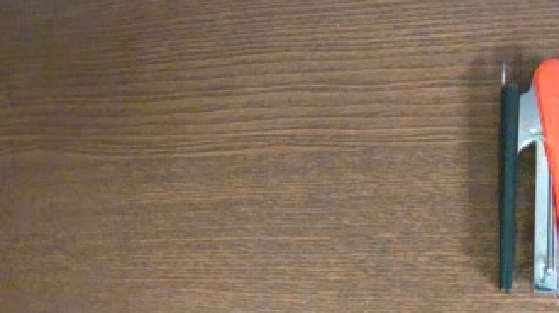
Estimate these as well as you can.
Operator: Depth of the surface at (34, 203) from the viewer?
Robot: 0.329 meters.
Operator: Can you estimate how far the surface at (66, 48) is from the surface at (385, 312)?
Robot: 0.236 meters.
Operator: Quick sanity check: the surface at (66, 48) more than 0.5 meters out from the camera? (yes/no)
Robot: No.
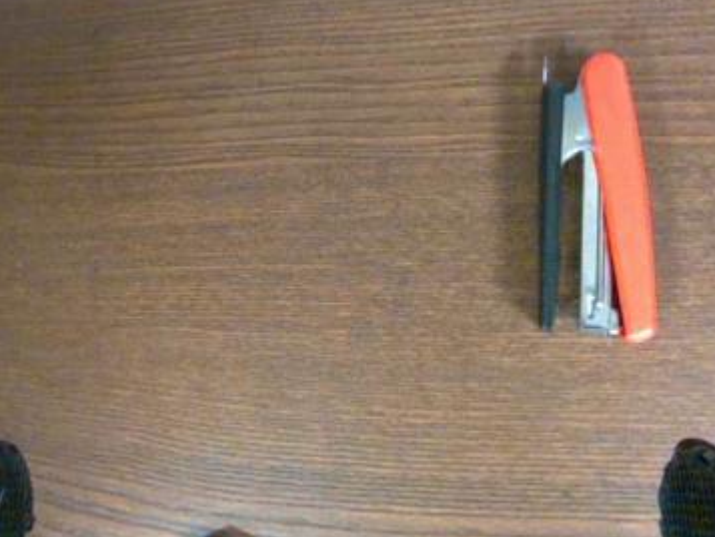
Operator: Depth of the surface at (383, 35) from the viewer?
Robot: 0.273 meters.
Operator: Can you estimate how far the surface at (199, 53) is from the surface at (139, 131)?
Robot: 0.045 meters.
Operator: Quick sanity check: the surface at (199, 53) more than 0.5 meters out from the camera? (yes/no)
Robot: No.
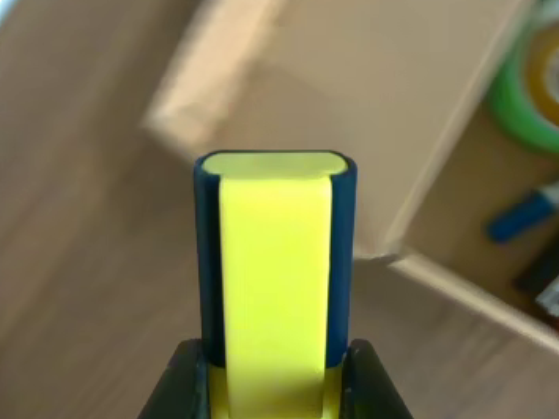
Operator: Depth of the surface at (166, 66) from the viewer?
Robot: 0.351 meters.
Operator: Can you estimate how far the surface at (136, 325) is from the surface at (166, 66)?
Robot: 0.181 meters.
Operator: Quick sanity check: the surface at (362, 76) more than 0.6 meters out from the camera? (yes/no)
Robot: No.
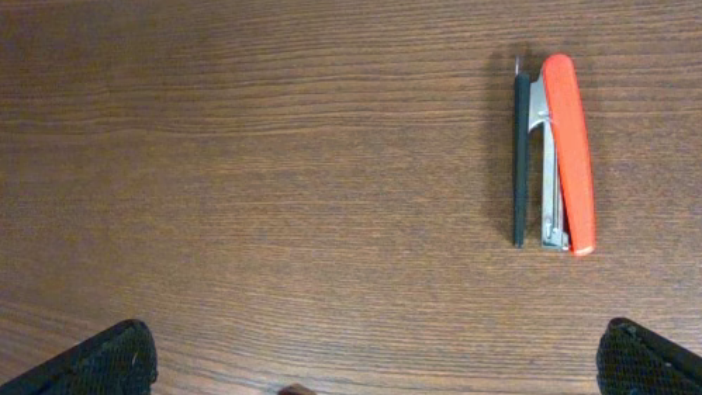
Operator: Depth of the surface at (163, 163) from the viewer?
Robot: 0.315 meters.
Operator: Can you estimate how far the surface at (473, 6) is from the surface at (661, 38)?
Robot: 0.104 meters.
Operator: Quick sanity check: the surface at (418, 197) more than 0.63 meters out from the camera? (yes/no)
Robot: No.
